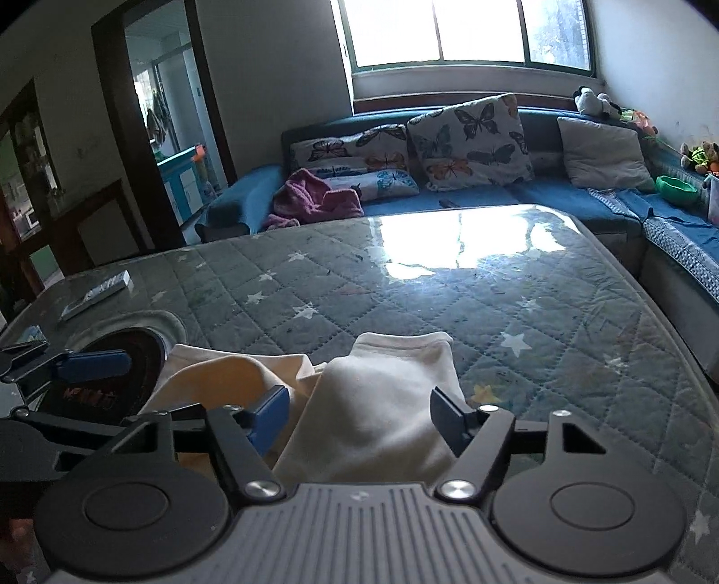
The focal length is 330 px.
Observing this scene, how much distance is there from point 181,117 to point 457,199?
3.692 m

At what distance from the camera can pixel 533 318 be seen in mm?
269

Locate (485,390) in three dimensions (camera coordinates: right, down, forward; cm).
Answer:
(8.9, 5.6, 22.2)

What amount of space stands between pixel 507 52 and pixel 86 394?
9.761ft

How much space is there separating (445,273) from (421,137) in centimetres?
144.9

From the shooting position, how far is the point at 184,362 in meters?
0.276

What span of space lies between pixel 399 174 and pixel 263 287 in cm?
134.4

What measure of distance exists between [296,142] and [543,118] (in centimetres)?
139.0

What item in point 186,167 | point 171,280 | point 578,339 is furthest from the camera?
point 186,167

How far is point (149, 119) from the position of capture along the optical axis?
2.558 m

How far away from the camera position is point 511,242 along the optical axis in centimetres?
37.7

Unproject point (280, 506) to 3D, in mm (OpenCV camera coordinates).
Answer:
(-15, 35, 52)

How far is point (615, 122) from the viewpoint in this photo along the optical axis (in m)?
1.320

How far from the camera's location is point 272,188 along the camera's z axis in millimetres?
1466

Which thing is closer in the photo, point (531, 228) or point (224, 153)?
point (531, 228)

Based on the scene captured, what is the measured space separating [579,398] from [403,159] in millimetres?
1602

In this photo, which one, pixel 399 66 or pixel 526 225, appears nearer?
pixel 526 225

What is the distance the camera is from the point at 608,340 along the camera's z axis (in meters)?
0.229

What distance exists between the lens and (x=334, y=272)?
0.383 m

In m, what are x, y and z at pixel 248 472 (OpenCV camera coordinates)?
(-0.023, 0.034, 0.062)

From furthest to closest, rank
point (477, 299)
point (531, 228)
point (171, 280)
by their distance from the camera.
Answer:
point (171, 280), point (531, 228), point (477, 299)

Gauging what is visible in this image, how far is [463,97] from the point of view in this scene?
1.783 meters

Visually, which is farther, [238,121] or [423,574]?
[238,121]
